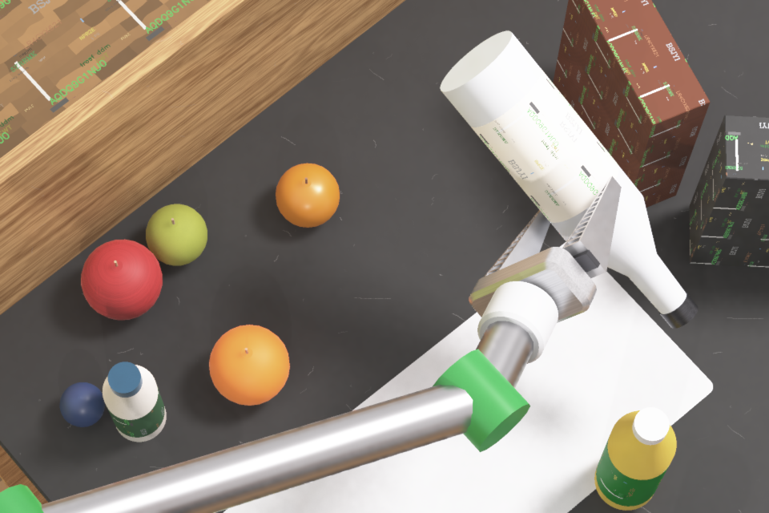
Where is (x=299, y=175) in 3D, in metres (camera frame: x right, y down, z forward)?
(-0.084, -0.080, 1.767)

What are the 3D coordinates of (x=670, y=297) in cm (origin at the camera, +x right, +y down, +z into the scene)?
(25.0, 3.6, 156.4)

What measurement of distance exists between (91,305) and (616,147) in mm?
533

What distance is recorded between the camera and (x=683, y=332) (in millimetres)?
1765

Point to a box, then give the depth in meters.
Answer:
(632, 90), 1.639 meters

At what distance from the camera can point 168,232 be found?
1.745 metres

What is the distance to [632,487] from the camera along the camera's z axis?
1.622 metres

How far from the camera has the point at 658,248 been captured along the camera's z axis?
180.0 centimetres

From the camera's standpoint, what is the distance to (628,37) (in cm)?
165.8

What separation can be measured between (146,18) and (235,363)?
52.20 inches

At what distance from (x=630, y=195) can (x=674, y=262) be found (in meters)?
0.290

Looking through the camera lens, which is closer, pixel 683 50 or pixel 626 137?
pixel 626 137

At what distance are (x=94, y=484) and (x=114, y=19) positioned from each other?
1336 millimetres

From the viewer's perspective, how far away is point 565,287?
140.7 cm

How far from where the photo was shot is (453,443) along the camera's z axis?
5.641ft

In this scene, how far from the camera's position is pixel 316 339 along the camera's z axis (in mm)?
1762

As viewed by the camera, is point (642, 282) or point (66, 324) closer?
point (642, 282)
